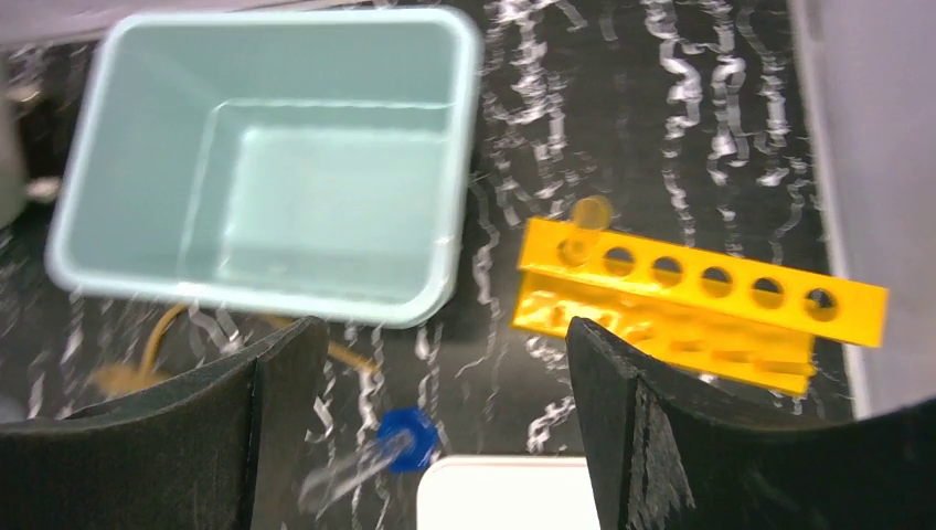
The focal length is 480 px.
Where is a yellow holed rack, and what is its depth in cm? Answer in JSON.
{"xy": [690, 297], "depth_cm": 31.3}
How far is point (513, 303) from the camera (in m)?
0.423
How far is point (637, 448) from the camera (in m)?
0.089
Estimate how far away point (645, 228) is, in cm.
41.7
